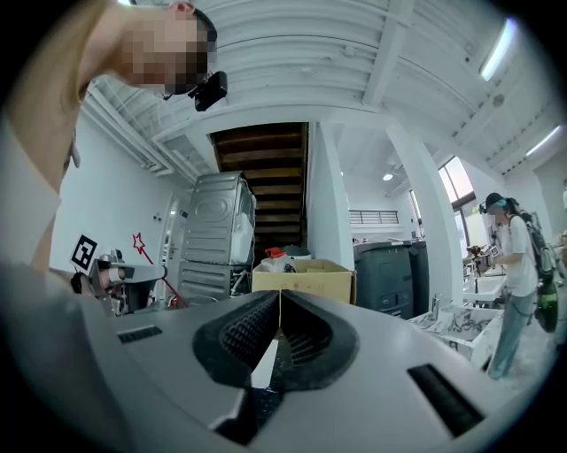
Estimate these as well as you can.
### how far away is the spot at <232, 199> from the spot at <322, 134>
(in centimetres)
~110.1 centimetres

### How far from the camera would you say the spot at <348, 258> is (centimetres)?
~84.4 centimetres

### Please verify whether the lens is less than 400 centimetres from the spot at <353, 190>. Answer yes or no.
no

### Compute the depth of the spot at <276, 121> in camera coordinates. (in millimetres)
~1298 millimetres

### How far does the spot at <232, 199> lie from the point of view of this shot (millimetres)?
~1099 millimetres

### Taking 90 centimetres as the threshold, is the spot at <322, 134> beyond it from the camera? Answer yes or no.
yes

